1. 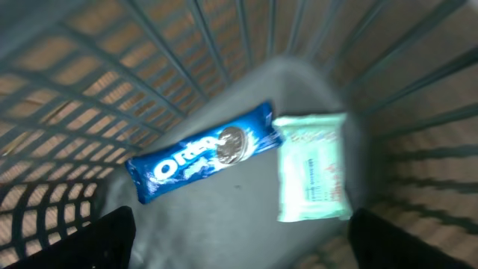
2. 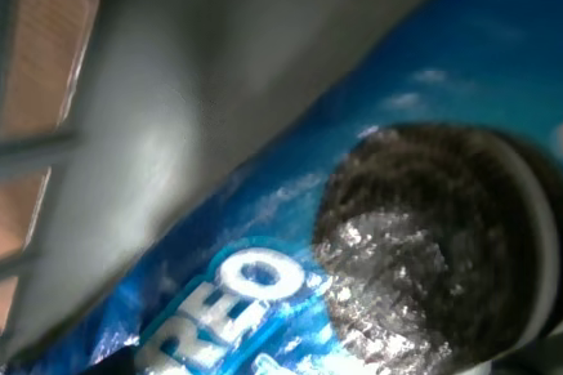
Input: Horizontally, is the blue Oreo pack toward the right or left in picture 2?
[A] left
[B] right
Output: B
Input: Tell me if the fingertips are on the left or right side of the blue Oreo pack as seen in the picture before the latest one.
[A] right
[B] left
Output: A
